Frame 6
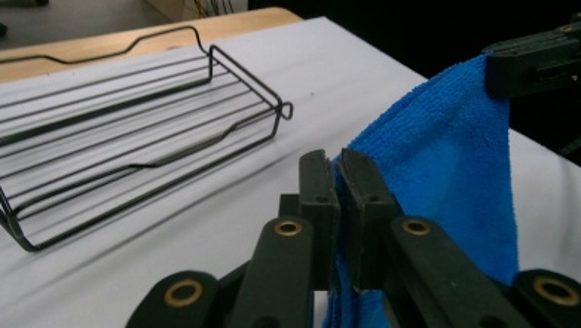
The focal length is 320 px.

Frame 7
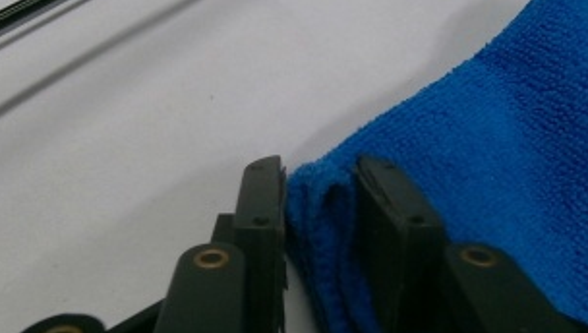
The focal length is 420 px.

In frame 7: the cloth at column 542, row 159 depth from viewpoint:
0.111 meters
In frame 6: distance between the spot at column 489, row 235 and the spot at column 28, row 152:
0.325 meters
